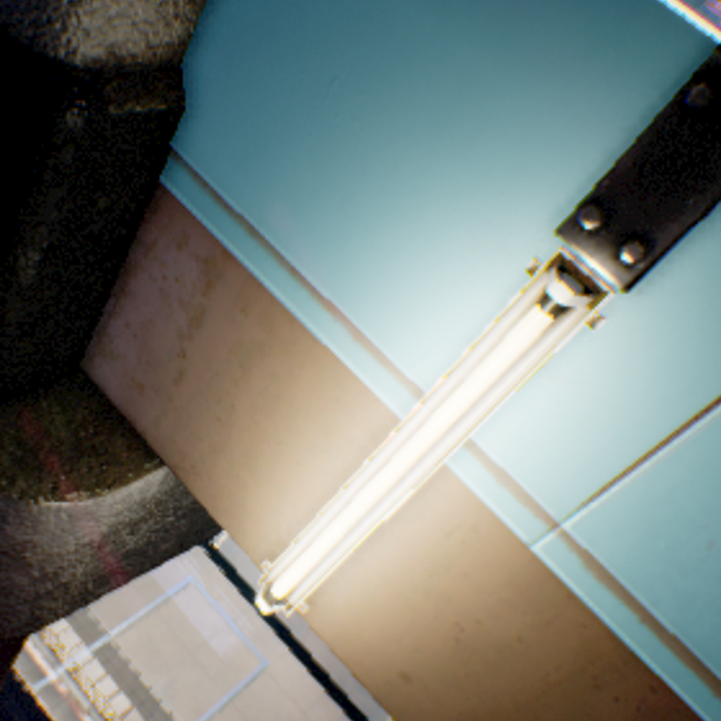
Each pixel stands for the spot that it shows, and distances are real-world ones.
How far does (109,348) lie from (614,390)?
2.22 meters

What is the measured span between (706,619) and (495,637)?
734 millimetres

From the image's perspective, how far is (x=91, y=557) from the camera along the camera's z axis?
407 cm

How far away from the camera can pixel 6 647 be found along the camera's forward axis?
546 centimetres

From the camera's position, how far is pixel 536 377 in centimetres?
270

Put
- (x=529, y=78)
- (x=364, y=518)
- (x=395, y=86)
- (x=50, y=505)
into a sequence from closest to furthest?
1. (x=529, y=78)
2. (x=395, y=86)
3. (x=364, y=518)
4. (x=50, y=505)

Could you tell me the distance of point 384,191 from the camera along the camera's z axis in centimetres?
278

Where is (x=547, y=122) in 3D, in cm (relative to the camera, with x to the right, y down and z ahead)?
(48, -64, 249)

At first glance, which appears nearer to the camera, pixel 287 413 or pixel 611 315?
pixel 611 315

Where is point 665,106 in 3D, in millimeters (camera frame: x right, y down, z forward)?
(724, -612, 2310)

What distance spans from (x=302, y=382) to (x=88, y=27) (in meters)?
1.44

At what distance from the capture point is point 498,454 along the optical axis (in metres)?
2.84

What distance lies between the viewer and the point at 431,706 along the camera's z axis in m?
3.35

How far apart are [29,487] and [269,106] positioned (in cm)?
184

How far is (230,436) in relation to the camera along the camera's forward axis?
3503 mm

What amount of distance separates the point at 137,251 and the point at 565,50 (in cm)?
184

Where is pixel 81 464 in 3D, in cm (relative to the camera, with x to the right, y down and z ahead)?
(-128, 48, 358)

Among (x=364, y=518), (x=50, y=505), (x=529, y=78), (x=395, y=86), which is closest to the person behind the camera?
(x=529, y=78)

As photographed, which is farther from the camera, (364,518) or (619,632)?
(364,518)

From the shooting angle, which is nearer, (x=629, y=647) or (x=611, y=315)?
(x=611, y=315)

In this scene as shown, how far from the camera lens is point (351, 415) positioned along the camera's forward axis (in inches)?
124

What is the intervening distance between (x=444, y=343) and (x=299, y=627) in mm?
21358

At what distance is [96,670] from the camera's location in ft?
60.5
